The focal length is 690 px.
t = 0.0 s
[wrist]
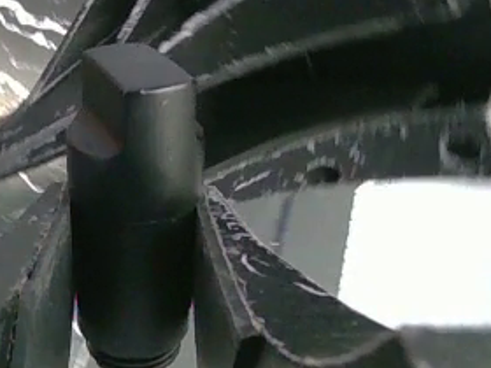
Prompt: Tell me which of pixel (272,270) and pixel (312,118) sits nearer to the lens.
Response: pixel (272,270)

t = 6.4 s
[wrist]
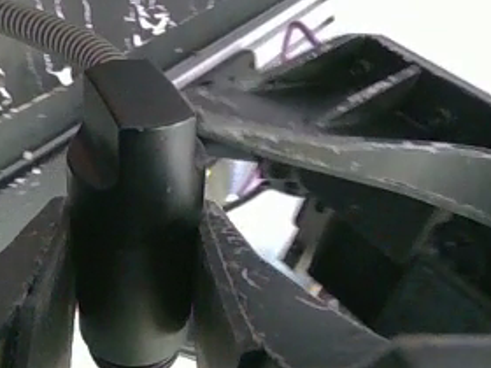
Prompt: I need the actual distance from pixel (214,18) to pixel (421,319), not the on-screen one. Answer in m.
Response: 0.442 metres

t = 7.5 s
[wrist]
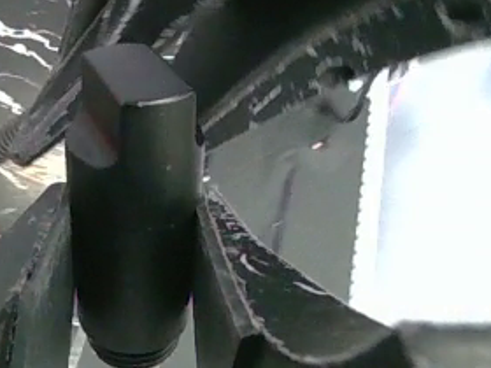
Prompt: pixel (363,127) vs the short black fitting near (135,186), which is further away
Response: pixel (363,127)

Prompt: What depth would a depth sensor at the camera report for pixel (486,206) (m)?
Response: 0.565 metres

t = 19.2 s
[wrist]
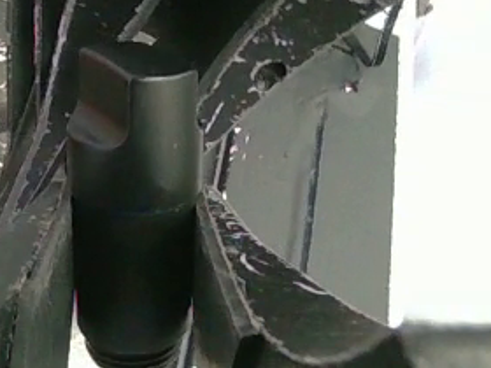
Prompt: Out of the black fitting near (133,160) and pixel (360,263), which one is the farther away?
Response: pixel (360,263)

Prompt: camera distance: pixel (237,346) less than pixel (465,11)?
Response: yes

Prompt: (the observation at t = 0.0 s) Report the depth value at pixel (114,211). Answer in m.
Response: 0.118 metres

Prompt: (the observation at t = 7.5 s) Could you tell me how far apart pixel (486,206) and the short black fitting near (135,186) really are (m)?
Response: 0.494 metres

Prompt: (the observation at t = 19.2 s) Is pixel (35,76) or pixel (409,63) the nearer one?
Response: pixel (35,76)

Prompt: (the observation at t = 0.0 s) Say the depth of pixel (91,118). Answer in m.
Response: 0.119 metres

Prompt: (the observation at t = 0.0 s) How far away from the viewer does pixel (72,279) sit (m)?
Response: 0.131 metres

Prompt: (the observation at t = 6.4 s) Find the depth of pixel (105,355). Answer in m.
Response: 0.138 metres

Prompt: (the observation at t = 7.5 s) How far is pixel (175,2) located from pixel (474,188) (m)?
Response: 0.462 metres

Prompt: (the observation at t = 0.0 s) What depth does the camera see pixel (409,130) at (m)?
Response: 0.159 metres

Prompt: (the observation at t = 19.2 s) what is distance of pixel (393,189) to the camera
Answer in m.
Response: 0.485 metres

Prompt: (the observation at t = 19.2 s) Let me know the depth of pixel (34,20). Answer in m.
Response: 0.193 metres

